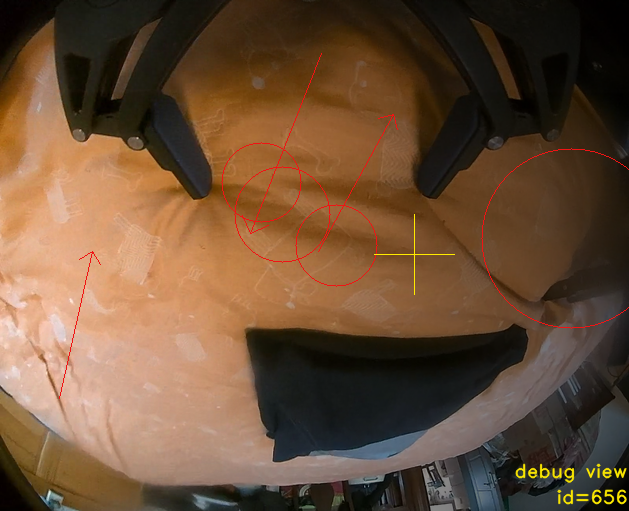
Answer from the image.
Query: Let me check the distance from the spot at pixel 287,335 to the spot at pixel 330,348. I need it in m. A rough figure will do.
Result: 0.03
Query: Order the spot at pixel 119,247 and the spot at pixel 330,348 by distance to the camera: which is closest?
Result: spot at pixel 119,247
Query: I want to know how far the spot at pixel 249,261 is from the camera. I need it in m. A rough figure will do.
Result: 0.12
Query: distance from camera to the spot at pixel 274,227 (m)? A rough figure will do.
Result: 0.11
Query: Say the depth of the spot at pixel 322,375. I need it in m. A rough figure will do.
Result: 0.17
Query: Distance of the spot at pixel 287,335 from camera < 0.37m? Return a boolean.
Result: True
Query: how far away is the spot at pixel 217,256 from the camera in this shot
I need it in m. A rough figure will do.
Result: 0.12
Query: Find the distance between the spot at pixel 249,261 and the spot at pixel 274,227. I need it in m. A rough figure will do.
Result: 0.02
